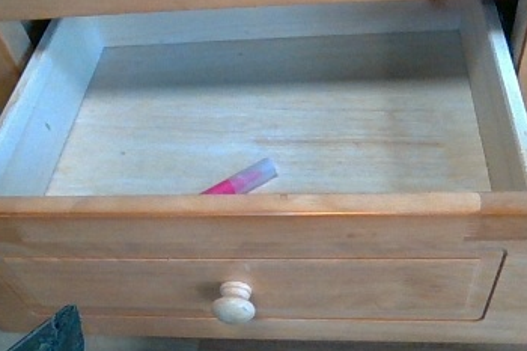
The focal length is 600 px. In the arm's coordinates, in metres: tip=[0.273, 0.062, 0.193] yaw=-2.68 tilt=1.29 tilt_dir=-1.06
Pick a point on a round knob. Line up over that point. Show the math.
Round knob: pixel (232, 303)
Going straight down, the gripper lands: below the image
Error right in the image ≈ -0.055 m
Error up in the image ≈ 0.131 m
Image right, in the arm's axes = (cos(yaw), sin(yaw)) = (cos(-2.68), sin(-2.68)) = (-0.895, -0.445)
Image up, in the arm's axes = (-sin(yaw), cos(yaw)) = (0.445, -0.895)
Move = error right × image right + error up × image up = -0.055 × (-0.895, -0.445) + 0.131 × (0.445, -0.895) = (0.108, -0.093) m
New position = tip + move = (0.273, 0.062) + (0.108, -0.093) = (0.381, -0.031) m
Distance to move = √(0.108² + (-0.093)²) = 0.143 m
Lined up before moving (within 0.02 m)? 0.143 ≥ 0.02, so no
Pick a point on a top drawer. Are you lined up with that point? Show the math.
Top drawer: pixel (357, 283)
Going straight down, the gripper lands: below the image
Error right in the image ≈ 0.014 m
Error up in the image ≈ 0.141 m
Image right, in the arm's axes = (cos(yaw), sin(yaw)) = (cos(-2.68), sin(-2.68)) = (-0.895, -0.445)
Image up, in the arm's axes = (-sin(yaw), cos(yaw)) = (0.445, -0.895)
Move = error right × image right + error up × image up = 0.014 × (-0.895, -0.445) + 0.141 × (0.445, -0.895) = (0.050, -0.132) m
New position = tip + move = (0.273, 0.062) + (0.050, -0.132) = (0.323, -0.070) m
Distance to move = √(0.050² + (-0.132)²) = 0.141 m
Lined up (within 0.02 m)? 0.141 ≥ 0.02, so no
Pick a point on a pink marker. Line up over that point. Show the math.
Pink marker: pixel (241, 181)
Going straight down, the gripper lands: below the image
Error right in the image ≈ -0.063 m
Error up in the image ≈ 0.262 m
Image right, in the arm's axes = (cos(yaw), sin(yaw)) = (cos(-2.68), sin(-2.68)) = (-0.895, -0.445)
Image up, in the arm's axes = (-sin(yaw), cos(yaw)) = (0.445, -0.895)
Move = error right × image right + error up × image up = -0.063 × (-0.895, -0.445) + 0.262 × (0.445, -0.895) = (0.173, -0.206) m
New position = tip + move = (0.273, 0.062) + (0.173, -0.206) = (0.446, -0.144) m
Distance to move = √(0.173² + (-0.206)²) = 0.269 m
Lined up before moving (within 0.02 m)? 0.269 ≥ 0.02, so no
